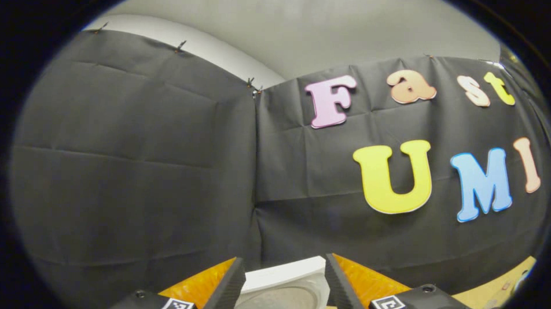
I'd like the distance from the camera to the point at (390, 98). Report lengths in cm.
The point at (390, 98) sits about 75.2cm away.
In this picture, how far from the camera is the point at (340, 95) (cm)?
It's 93.2cm away.
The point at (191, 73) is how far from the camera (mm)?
Estimated at 850mm.
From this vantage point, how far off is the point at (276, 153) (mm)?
Roughly 1013mm from the viewpoint.
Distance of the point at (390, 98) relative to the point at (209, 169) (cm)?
Around 95.3cm, point to point.
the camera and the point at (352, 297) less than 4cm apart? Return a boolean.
false
